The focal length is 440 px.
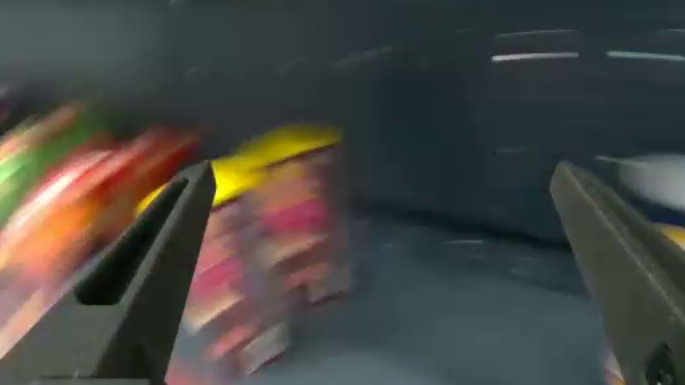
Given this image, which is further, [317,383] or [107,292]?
[317,383]

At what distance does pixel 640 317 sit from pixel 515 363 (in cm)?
37.4

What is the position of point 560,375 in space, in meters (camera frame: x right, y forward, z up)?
(0.198, 0.394, -0.166)

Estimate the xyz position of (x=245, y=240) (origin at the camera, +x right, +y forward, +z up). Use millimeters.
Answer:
(-85, 382, -42)

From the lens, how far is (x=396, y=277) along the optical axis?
1.738 feet

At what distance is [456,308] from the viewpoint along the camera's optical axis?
0.483 m

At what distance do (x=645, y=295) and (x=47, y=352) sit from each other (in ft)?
0.342

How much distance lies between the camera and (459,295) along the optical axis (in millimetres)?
499

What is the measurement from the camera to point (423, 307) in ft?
1.617

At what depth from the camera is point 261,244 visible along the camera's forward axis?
0.398 meters

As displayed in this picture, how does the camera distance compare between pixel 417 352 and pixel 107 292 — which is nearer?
pixel 107 292

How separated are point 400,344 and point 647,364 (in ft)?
1.294

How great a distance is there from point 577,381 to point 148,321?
0.417 metres

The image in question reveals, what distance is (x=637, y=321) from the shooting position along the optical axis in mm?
84

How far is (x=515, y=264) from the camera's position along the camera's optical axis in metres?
0.508

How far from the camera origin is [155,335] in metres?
0.086

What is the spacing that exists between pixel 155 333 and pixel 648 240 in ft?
0.331

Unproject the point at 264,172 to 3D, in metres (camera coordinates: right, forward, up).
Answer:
(-0.068, 0.377, 0.017)

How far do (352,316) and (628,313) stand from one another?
0.423 m

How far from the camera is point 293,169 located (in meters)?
0.400

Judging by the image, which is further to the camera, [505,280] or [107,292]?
[505,280]
